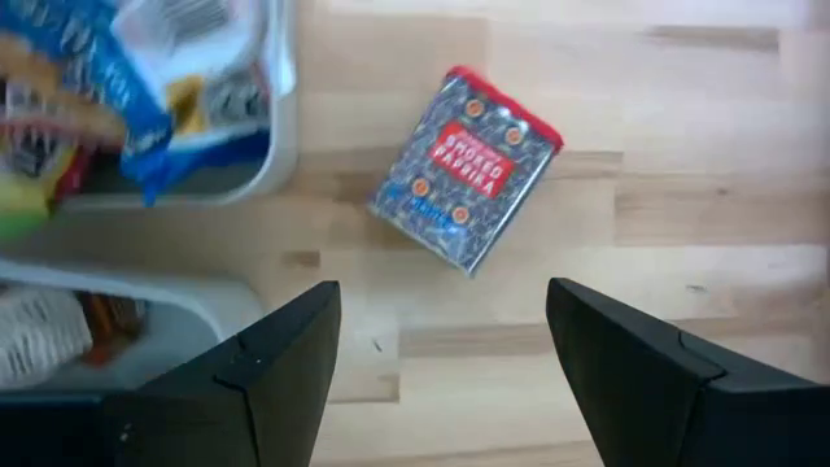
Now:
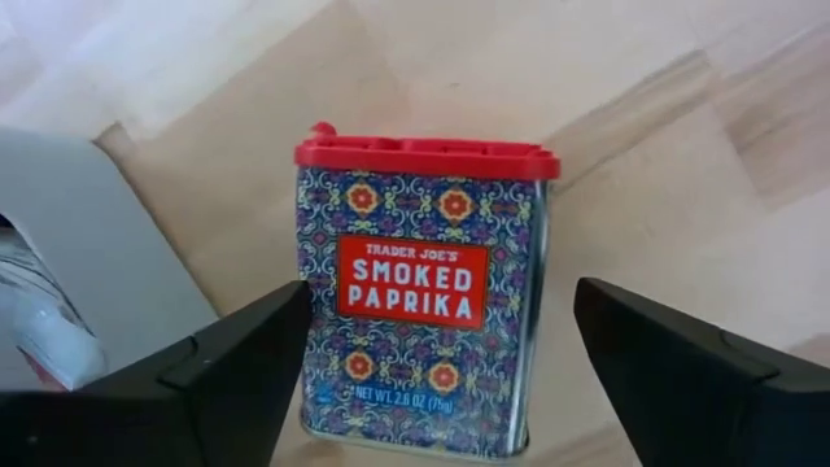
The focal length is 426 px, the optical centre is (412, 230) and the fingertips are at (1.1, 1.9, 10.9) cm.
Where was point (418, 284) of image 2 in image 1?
[474, 163]
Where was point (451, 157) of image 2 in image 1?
[528, 113]
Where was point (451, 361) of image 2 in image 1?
[469, 209]
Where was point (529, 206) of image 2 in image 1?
[543, 155]
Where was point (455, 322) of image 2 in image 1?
[481, 190]
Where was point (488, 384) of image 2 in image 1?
[480, 229]
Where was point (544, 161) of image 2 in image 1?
[559, 139]
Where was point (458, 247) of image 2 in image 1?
[503, 156]
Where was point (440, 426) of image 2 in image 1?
[445, 238]
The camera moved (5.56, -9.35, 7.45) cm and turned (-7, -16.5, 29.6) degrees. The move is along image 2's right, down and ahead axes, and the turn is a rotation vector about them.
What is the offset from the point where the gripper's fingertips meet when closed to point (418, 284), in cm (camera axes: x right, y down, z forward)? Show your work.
Same point in image 1: (474, 163)
Lens distortion: small
With the camera's turn undone = (474, 163) rotated by (7, 16.5, -29.6) degrees = (545, 45)
Shift in y = 45 − 284 = -239 px
Pixels from centre = 45 − 230 = -185 px
Depth = (focal length × move down − pixels from centre × move ahead) ÷ shift = (426 × (-9.35) − (-185) × 7.45) ÷ (-239) = (-3983.1 − (-1378.25)) ÷ (-239) = -2604.85 ÷ (-239) = 10.9 cm
Right of the camera = (x − centre x) × depth ÷ focal length = (418 − 412) × 10.9 ÷ 426 = 0.2 cm
Down from the camera = (y − centre y) × depth ÷ focal length = (284 − 230) × 10.9 ÷ 426 = 1.4 cm
Offset = (right, down, depth) − fingertips = (0.2, 1.4, 10.9) − (1.1, 1.9, 10.9) = (-0.9, -0.5, 0.0) cm
If I closed now, would that point be between the fingertips? yes
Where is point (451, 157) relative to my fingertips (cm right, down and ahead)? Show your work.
Same point in image 1: (528, 113)
Lens distortion: small
With the camera's turn undone = (528, 113) rotated by (7, 16.5, -29.6) degrees = (575, -44)
Shift in y = -44 − 157 = -201 px
Pixels from centre = -44 − 230 = -274 px
Depth = (focal length × move down − pixels from centre × move ahead) ÷ shift = (426 × (-9.35) − (-274) × 7.45) ÷ (-201) = (-3983.1 − (-2041.3)) ÷ (-201) = -1941.8 ÷ (-201) = 9.7 cm
Right of the camera = (x − centre x) × depth ÷ focal length = (451 − 412) × 9.7 ÷ 426 = 0.9 cm
Down from the camera = (y − centre y) × depth ÷ focal length = (157 − 230) × 9.7 ÷ 426 = -1.7 cm
Offset = (right, down, depth) − fingertips = (0.9, -1.7, 9.7) − (1.1, 1.9, 10.9) = (-0.2, -3.6, -1.2) cm
If I closed now, would that point be between the fingertips? no
